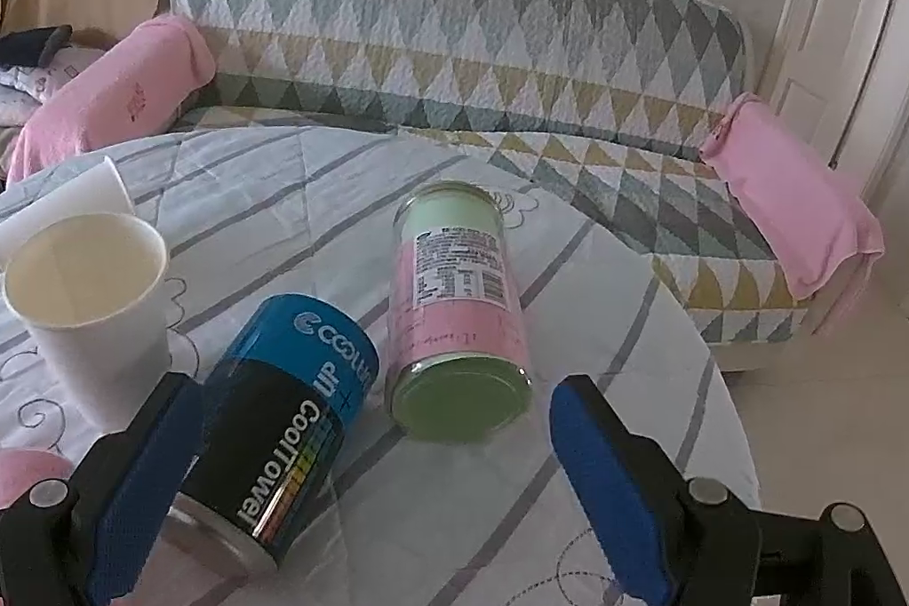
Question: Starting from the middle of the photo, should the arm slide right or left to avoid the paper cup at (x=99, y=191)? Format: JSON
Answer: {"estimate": "right"}

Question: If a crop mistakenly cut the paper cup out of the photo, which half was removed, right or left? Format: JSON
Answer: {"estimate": "left"}

